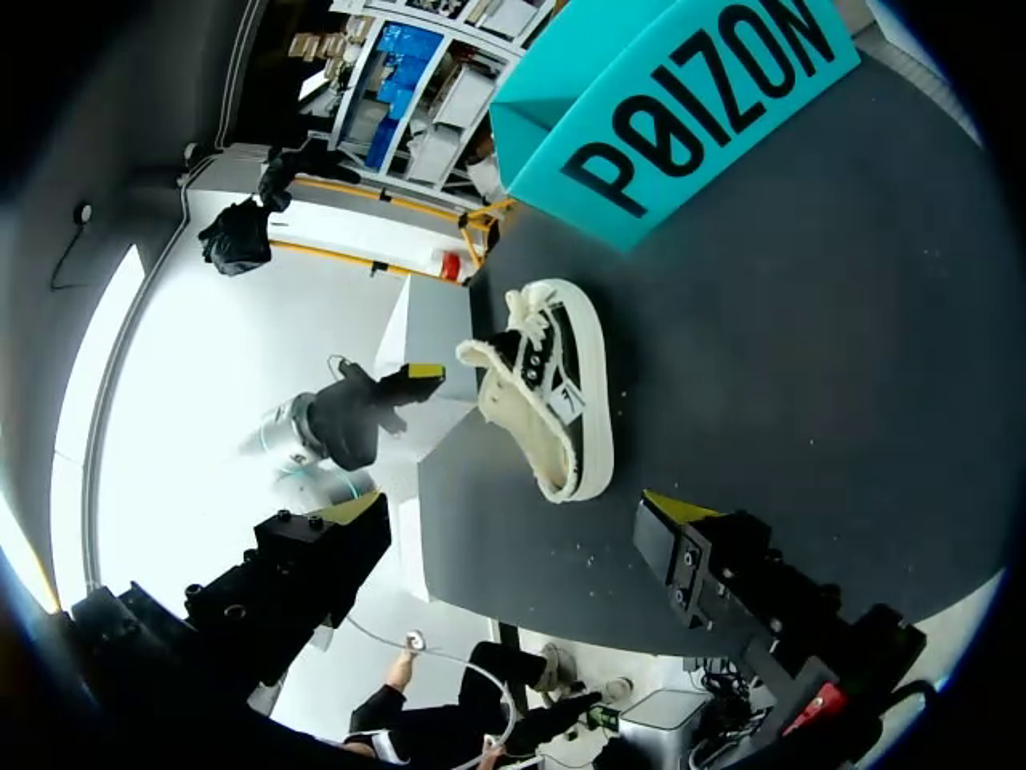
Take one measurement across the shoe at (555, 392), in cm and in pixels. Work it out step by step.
True span ≈ 13.6 cm
Edges: (488, 421), (605, 372)
Span in the image = √((605 - 488)² + (421 - 372)²) = 127 px
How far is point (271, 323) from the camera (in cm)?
153.8
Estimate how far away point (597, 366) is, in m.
0.34
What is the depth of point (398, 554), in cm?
145.3
